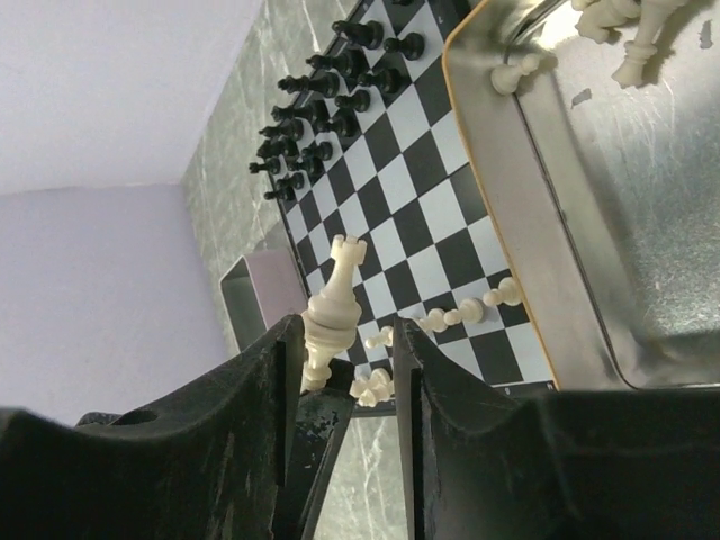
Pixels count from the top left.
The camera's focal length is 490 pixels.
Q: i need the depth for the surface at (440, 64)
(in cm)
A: About 28.1 cm
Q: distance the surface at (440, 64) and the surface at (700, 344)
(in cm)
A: About 19.6 cm
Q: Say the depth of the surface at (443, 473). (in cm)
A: About 6.6 cm
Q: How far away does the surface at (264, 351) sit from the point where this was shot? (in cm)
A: About 12.0 cm
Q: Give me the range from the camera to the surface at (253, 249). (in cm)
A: About 62.0 cm
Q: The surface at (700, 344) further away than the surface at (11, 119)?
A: No
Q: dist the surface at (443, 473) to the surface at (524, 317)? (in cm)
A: About 21.7 cm
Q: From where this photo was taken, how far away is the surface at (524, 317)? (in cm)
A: About 26.8 cm
